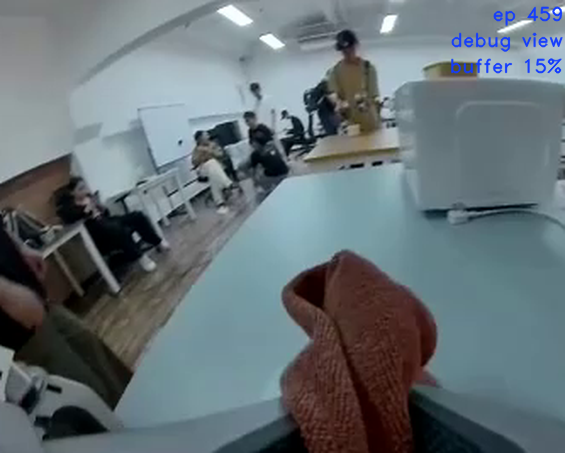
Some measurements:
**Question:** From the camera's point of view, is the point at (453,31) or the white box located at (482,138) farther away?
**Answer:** The point at (453,31)

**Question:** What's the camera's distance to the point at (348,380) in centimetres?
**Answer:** About 7.3 centimetres

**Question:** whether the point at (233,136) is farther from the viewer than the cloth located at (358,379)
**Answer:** Yes

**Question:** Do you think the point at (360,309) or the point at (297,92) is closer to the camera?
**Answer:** The point at (360,309)

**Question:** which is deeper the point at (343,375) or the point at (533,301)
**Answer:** The point at (533,301)

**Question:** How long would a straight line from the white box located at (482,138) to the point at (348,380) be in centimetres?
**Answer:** About 46.2 centimetres

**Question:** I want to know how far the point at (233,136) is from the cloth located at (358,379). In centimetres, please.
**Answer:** About 561.9 centimetres

